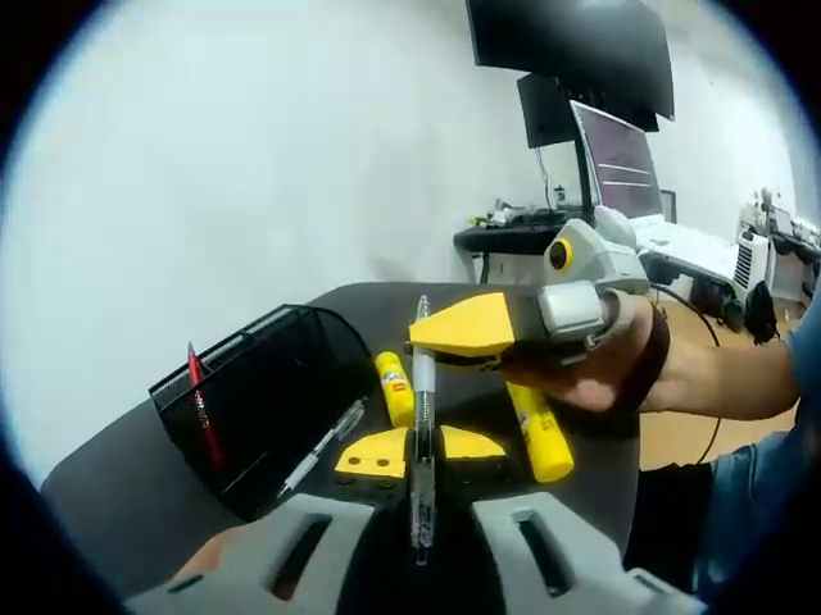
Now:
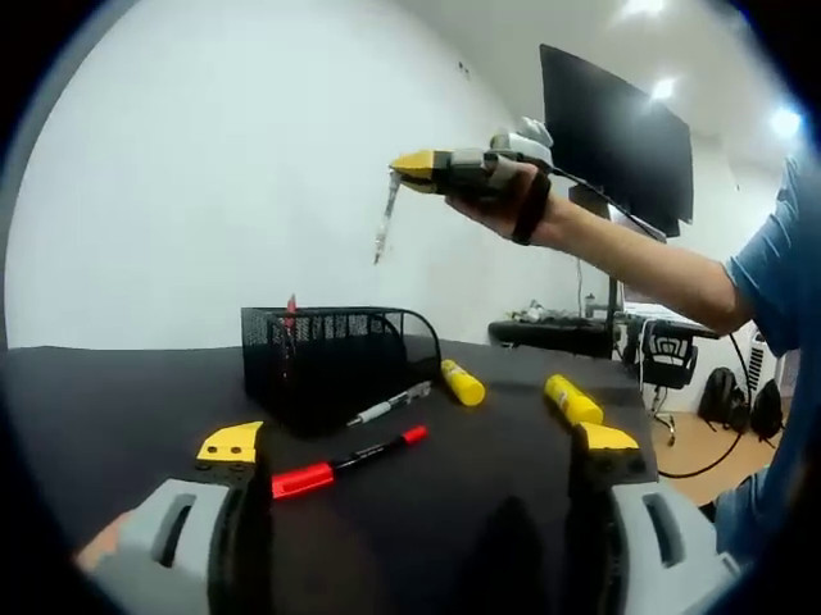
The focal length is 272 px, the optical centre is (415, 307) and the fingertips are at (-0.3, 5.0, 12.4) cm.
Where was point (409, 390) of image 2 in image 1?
[338, 423]
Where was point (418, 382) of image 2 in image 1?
[349, 406]
